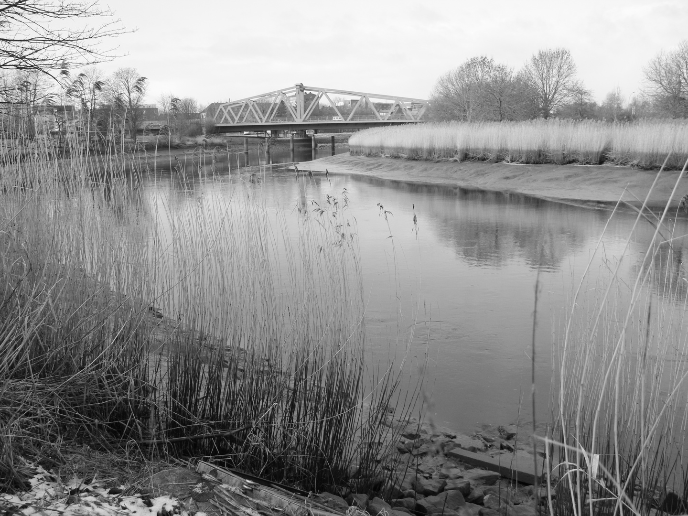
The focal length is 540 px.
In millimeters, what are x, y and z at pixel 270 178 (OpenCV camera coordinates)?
(-2522, -2720, 18714)

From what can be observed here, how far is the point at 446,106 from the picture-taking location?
136 feet

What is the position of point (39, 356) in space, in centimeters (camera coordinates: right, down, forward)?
(-138, 45, 246)

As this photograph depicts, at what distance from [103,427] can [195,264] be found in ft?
3.37

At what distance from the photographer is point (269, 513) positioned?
207cm

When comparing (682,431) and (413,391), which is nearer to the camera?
(682,431)

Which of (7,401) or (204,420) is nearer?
(7,401)

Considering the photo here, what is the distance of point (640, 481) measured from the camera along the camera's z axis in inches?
84.7

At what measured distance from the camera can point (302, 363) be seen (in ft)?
9.88

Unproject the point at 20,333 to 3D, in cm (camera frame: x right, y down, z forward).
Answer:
(-149, 35, 250)

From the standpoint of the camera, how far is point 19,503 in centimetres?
184

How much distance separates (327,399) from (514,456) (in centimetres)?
99

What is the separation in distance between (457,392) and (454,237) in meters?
5.81

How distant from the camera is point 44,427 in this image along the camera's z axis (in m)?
2.27

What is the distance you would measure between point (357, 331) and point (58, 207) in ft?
6.24

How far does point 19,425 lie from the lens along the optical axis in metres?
2.19

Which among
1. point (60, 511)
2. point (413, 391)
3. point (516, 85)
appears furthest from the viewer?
point (516, 85)

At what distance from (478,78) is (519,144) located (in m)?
21.8

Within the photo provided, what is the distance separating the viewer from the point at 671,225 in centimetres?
956

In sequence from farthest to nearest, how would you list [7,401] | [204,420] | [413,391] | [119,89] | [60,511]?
[119,89], [413,391], [204,420], [7,401], [60,511]

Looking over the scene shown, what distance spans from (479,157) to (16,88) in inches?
625

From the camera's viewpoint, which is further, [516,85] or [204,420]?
[516,85]

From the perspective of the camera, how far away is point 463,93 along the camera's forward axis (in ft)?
126
